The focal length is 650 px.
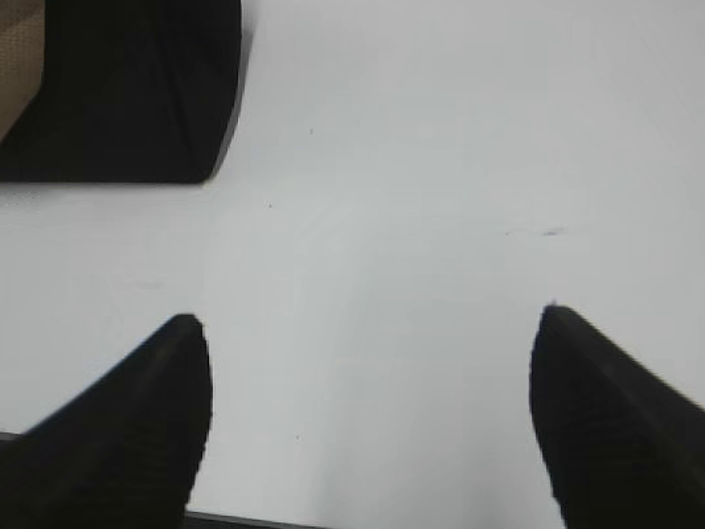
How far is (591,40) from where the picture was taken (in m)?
0.471

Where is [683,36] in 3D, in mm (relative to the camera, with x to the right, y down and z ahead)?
(248, -171, 471)

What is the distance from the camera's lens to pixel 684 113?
433 mm

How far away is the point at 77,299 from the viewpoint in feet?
1.228

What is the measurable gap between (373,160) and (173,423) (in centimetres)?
33.2

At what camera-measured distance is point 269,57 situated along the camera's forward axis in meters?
0.465

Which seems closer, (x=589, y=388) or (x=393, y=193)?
(x=589, y=388)

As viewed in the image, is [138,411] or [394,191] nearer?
[138,411]

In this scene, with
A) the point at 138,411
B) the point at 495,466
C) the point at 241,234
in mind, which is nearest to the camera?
the point at 138,411

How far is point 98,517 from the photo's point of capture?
0.077m

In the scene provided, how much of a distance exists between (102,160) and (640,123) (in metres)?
0.349

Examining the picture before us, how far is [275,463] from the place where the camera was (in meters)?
0.324

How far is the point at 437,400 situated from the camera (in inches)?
13.26

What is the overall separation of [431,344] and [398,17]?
26.6 centimetres

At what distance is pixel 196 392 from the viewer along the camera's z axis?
0.366 ft

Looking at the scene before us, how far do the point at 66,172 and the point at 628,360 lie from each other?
1.261 feet

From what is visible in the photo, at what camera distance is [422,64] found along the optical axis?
46.1 centimetres

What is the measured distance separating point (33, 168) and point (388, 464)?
0.275 m

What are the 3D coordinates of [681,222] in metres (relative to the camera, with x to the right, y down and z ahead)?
(0.200, -0.025, 0.387)

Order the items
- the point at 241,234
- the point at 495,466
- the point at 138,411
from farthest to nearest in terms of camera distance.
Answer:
the point at 241,234
the point at 495,466
the point at 138,411

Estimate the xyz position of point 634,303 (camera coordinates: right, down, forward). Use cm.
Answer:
(15.8, 2.2, 36.1)

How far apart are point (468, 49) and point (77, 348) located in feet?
1.071
